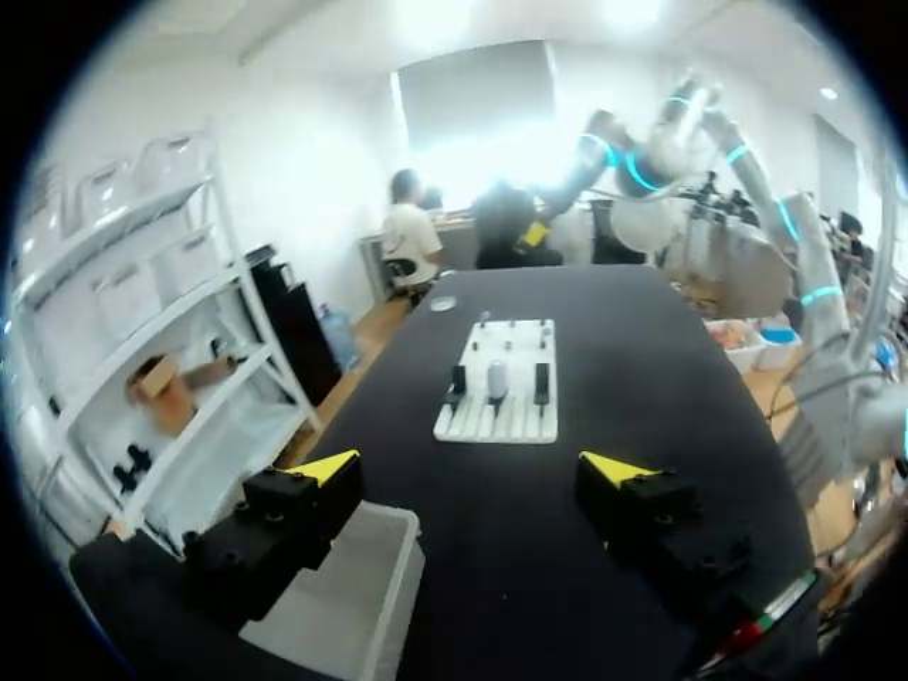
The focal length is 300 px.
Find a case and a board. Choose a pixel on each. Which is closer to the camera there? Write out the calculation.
Case: at (497, 378), depth ~ 39.4 cm
Board: at (514, 342), depth ~ 53.1 cm
Depths: 39.4 < 53.1
Answer: case
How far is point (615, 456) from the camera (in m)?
0.299
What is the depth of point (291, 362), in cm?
151.0
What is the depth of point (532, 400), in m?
0.397
